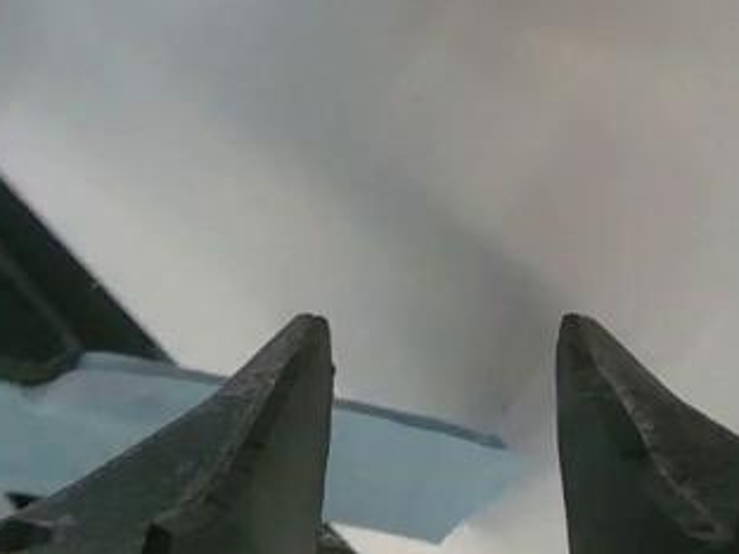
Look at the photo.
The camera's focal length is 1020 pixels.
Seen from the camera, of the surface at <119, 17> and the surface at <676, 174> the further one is the surface at <119, 17>.
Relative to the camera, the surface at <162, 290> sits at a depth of 413 mm.
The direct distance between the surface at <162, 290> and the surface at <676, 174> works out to 207 mm.
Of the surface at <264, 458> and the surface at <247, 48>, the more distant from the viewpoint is the surface at <247, 48>.
